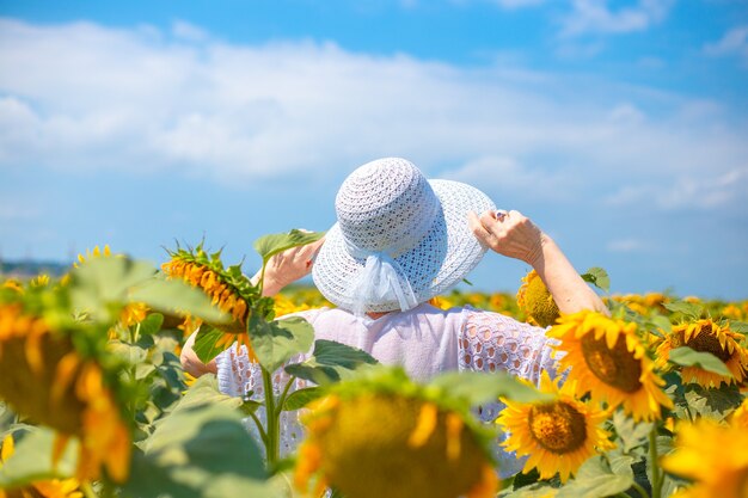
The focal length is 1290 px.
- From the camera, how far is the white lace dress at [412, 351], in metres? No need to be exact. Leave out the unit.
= 2.4
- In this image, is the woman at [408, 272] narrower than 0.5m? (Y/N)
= N
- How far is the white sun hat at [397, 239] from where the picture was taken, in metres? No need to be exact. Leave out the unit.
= 2.5
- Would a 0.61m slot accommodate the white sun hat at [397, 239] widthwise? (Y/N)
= Y
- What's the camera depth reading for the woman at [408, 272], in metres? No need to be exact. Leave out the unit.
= 2.4
